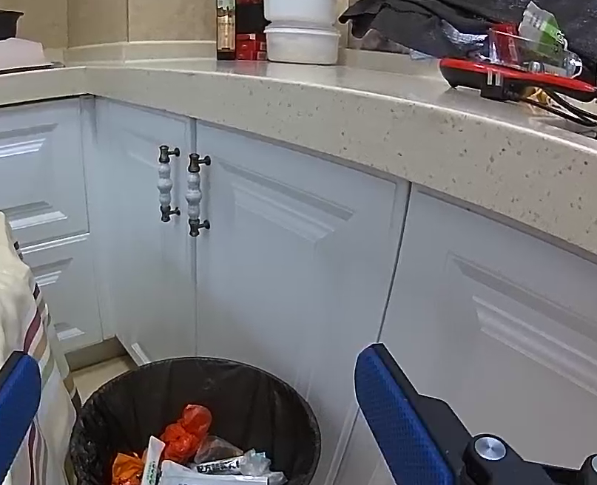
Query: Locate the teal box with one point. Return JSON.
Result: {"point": null}
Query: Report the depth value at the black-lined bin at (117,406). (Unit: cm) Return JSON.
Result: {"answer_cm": 49}
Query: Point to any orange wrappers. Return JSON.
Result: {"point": [187, 424]}
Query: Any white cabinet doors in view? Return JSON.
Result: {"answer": true}
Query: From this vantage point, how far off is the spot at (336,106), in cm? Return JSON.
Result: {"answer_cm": 37}
